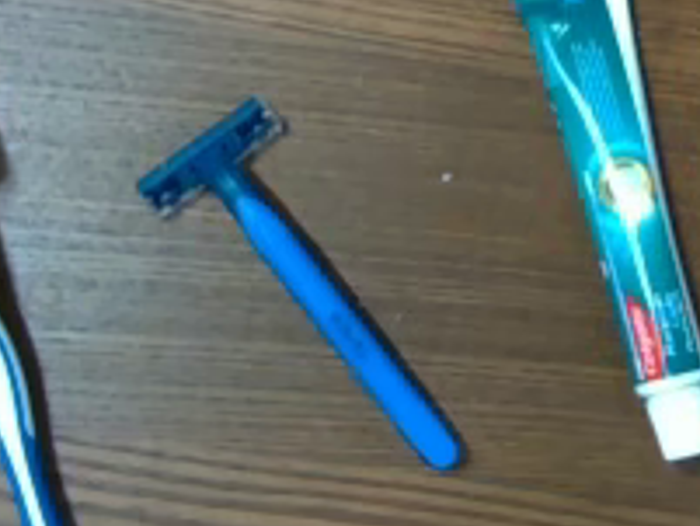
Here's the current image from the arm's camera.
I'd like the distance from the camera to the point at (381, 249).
The point at (381, 249) sits about 326 mm away.
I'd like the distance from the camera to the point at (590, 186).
The point at (590, 186) sits about 311 mm away.
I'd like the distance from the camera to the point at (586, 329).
The point at (586, 329) sits about 321 mm away.
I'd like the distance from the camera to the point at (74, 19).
The point at (74, 19) sits about 336 mm away.
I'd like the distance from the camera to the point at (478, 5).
The point at (478, 5) sits about 331 mm away.
